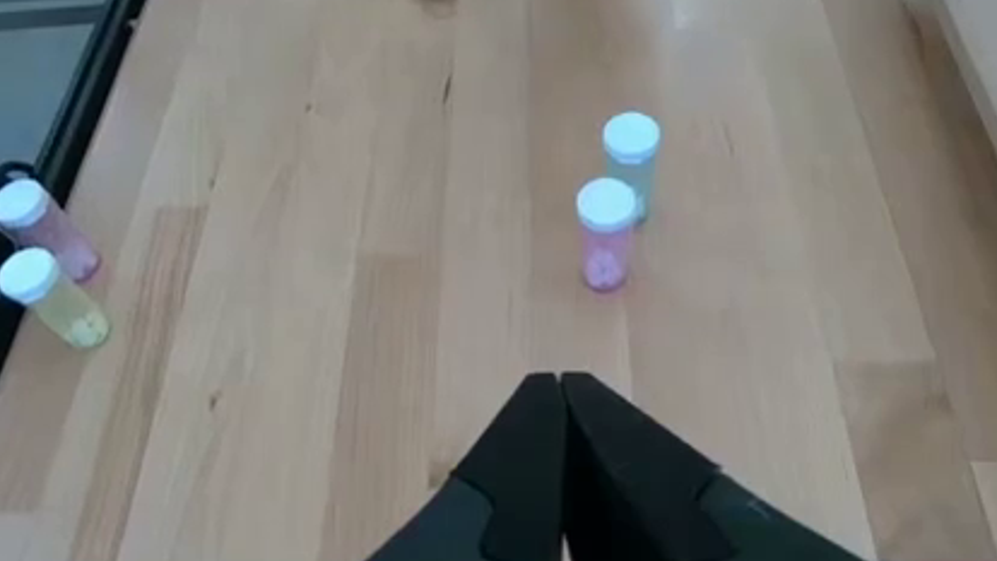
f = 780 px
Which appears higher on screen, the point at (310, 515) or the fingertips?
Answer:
The fingertips.
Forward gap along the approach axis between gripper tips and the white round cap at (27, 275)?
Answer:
~24.5 cm.
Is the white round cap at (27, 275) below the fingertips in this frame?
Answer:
No.
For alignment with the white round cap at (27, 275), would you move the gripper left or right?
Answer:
Left.
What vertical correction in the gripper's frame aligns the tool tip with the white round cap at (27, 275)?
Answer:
7.5 cm down.
